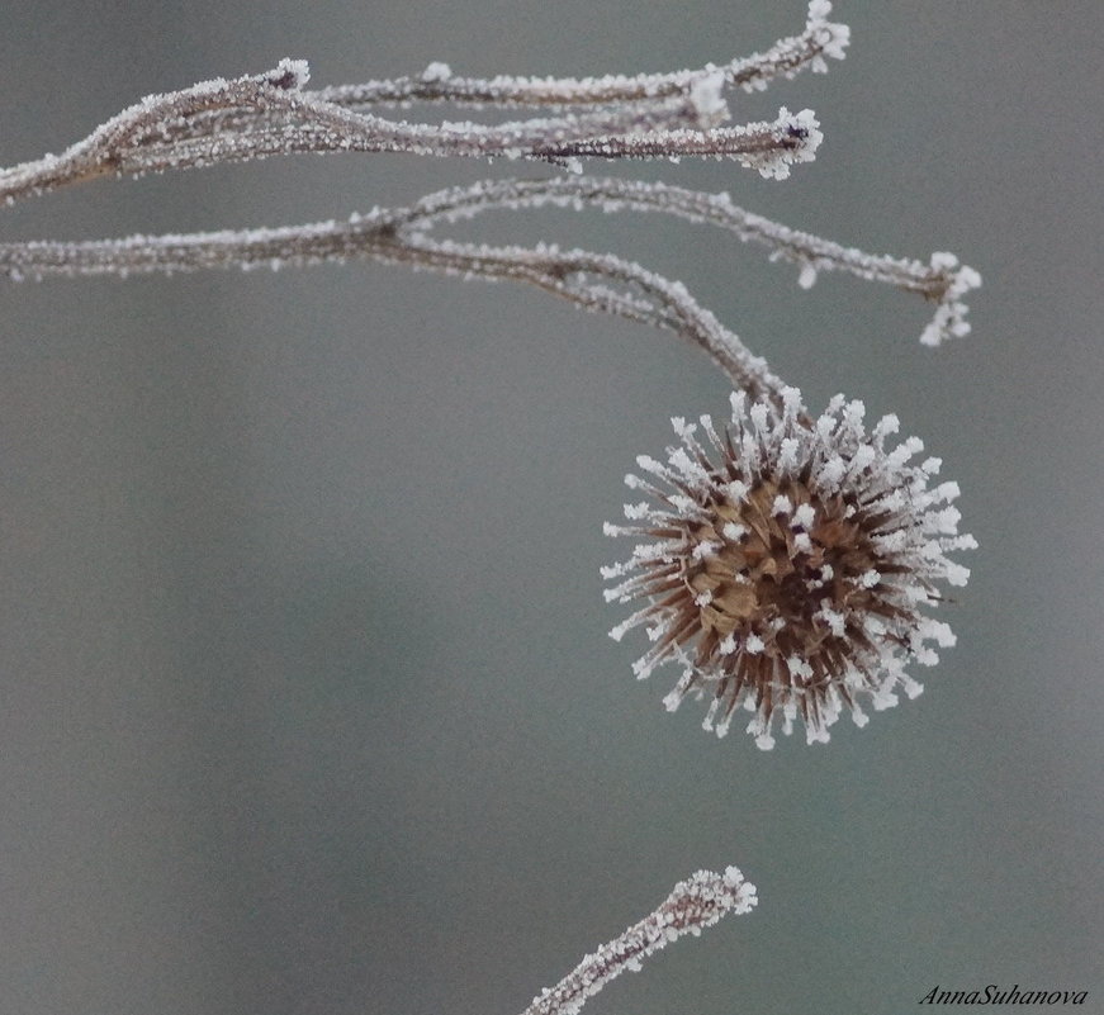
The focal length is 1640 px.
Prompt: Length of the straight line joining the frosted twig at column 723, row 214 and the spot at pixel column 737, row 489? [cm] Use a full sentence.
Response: The distance separating the frosted twig at column 723, row 214 and the spot at pixel column 737, row 489 is roughly 2.1 centimetres.

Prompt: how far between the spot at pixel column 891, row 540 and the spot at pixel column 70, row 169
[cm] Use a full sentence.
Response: Measured point to point, the spot at pixel column 891, row 540 and the spot at pixel column 70, row 169 are 6.5 centimetres apart.

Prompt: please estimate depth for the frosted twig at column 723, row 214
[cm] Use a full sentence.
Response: From where the picture was taken, the frosted twig at column 723, row 214 is about 12.6 centimetres away.

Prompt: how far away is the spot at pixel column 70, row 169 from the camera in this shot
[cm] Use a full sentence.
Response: Seen from the camera, the spot at pixel column 70, row 169 lies at a depth of 11.4 centimetres.

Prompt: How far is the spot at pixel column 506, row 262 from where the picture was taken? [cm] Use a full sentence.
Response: By my estimate, the spot at pixel column 506, row 262 is 12.8 centimetres from the camera.

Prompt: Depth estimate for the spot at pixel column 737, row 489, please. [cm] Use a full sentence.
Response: The spot at pixel column 737, row 489 lies at roughly 12.4 centimetres from the camera.

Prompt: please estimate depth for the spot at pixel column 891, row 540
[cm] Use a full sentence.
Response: The spot at pixel column 891, row 540 lies at roughly 12.4 centimetres from the camera.

